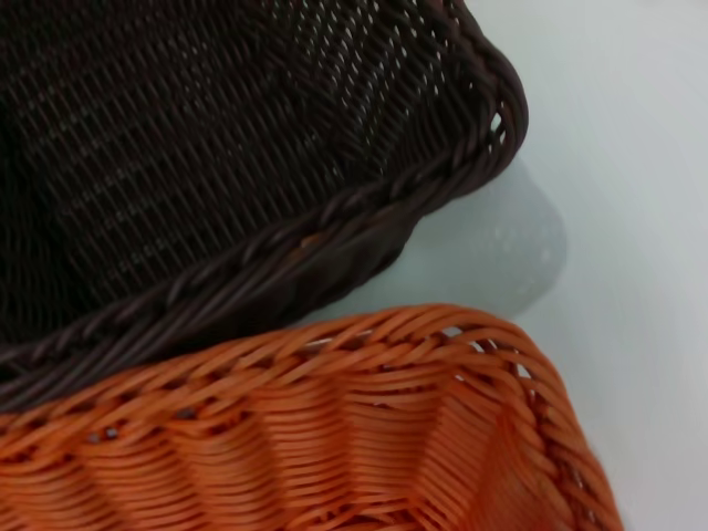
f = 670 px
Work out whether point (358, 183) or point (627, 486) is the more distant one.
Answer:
point (358, 183)
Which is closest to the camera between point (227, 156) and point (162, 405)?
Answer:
point (162, 405)
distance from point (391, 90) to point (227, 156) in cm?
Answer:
8.2
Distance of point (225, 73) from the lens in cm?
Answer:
32.0
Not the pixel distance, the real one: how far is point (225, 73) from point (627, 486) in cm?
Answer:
24.7
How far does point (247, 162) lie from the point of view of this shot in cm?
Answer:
29.8
